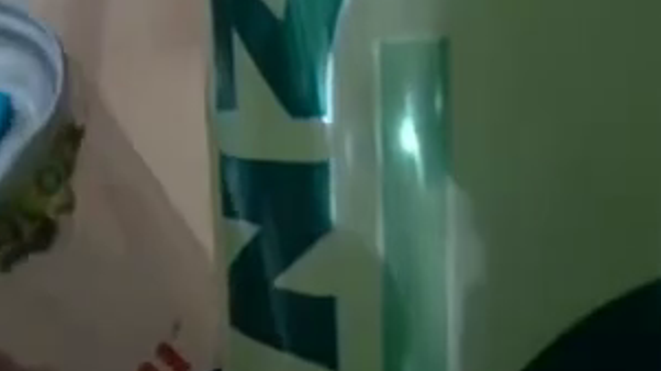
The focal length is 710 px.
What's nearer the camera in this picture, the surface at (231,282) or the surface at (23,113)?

The surface at (231,282).

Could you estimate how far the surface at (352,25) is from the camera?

About 57 mm.

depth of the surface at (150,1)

About 408 mm.

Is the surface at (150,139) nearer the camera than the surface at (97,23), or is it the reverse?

The surface at (150,139).

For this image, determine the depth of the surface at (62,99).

About 112 mm.

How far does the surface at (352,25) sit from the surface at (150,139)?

About 305 mm.

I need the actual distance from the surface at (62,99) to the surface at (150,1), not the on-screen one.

About 314 mm.

